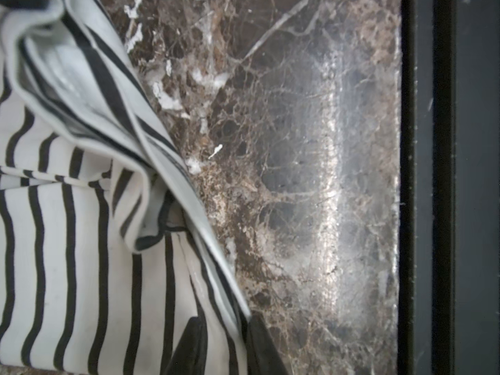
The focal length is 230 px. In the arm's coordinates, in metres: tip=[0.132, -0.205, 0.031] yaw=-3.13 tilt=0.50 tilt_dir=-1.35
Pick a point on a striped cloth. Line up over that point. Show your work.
Striped cloth: pixel (61, 262)
Spot straight below the gripper: (228, 313)
Error right in the image: about -0.088 m
Error up in the image: about 0.019 m
Image right, in the arm's axes = (cos(yaw), sin(yaw)) = (cos(-3.13), sin(-3.13)) = (-1.000, -0.012)
Image up, in the arm's axes = (-sin(yaw), cos(yaw)) = (0.012, -1.000)
Move = error right * image right + error up * image up = -0.088 * (-1.000, -0.012) + 0.019 * (0.012, -1.000) = (0.088, -0.018) m
New position = tip + move = (0.132, -0.205) + (0.088, -0.018) = (0.220, -0.223) m
Distance to move = sqrt(0.088^2 + (-0.018)^2) = 0.090 m
Lined up before the move (within 0.02 m)? 0.090 >= 0.02, so no
